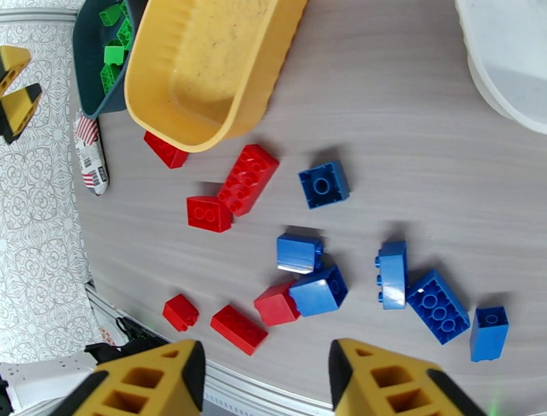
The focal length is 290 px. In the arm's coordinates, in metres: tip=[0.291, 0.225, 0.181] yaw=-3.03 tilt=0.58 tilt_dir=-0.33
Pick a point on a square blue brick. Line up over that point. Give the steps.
Square blue brick: pixel (299, 253)
Going straight down, the gripper lands at: (377, 227)
Gap right in the image ≈ -0.066 m
Gap up in the image ≈ -0.030 m
Image right, in the arm's axes = (cos(yaw), sin(yaw)) = (cos(-3.03), sin(-3.03)) = (-0.994, -0.111)
Image up, in the arm's axes = (-sin(yaw), cos(yaw)) = (0.111, -0.994)
Move = gap right * image right + gap up * image up = -0.066 * (-0.994, -0.111) + (-0.030) * (0.111, -0.994) = (0.062, 0.037) m
Goal = tip + move = (0.291, 0.225) + (0.062, 0.037) = (0.353, 0.262) m
Distance to move = sqrt(0.062^2 + 0.037^2) = 0.072 m
Already lined up (within 0.02 m)? 0.072 >= 0.02, so no
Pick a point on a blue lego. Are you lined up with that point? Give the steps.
Blue lego: pixel (325, 187)
Going straight down, the gripper lands at: (377, 227)
Gap right in the image ≈ -0.043 m
Gap up in the image ≈ 0.032 m
Image right, in the arm's axes = (cos(yaw), sin(yaw)) = (cos(-3.03), sin(-3.03)) = (-0.994, -0.111)
Image up, in the arm's axes = (-sin(yaw), cos(yaw)) = (0.111, -0.994)
Move = gap right * image right + gap up * image up = -0.043 * (-0.994, -0.111) + 0.032 * (0.111, -0.994) = (0.046, -0.027) m
Goal = tip + move = (0.291, 0.225) + (0.046, -0.027) = (0.337, 0.198) m
Distance to move = sqrt(0.046^2 + (-0.027)^2) = 0.053 m
Lined up (within 0.02 m)? 0.053 >= 0.02, so no
